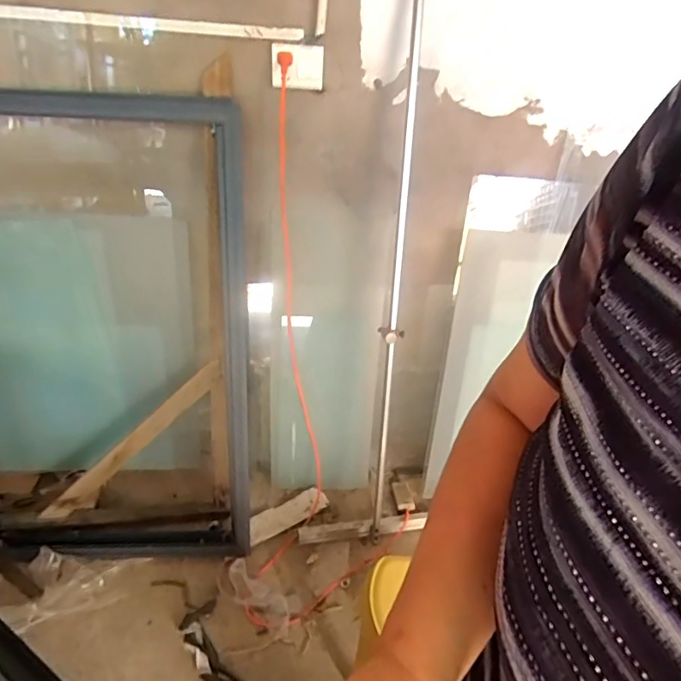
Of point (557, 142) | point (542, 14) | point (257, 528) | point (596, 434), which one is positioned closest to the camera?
point (596, 434)

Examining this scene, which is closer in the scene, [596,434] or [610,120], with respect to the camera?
[596,434]

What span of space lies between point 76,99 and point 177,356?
2.511 ft

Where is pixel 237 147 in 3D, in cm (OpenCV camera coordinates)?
(-23.3, -43.6, 109.9)

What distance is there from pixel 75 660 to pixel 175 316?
0.896m

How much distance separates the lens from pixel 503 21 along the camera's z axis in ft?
3.651

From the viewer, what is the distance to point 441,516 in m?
0.314

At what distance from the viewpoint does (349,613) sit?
1.239 meters

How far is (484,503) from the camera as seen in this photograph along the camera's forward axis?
30.3 cm

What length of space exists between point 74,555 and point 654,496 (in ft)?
4.861

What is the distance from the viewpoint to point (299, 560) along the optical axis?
134.5cm

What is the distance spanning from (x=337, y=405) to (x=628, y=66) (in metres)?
1.160

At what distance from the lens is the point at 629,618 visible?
16.1 centimetres

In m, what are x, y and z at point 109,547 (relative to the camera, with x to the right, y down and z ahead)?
(-0.628, 0.563, 1.314)

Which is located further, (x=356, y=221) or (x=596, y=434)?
(x=356, y=221)

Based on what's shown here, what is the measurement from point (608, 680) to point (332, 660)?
3.853 ft

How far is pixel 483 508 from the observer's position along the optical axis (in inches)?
11.84

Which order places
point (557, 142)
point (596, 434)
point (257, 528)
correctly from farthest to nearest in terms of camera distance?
point (257, 528) > point (557, 142) > point (596, 434)

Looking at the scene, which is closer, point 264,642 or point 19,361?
point 264,642

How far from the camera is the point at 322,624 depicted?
121.8 cm

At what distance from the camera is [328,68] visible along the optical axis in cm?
111.2

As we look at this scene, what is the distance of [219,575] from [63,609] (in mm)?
378

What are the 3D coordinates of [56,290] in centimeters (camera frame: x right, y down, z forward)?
(-76.9, -13.4, 131.2)
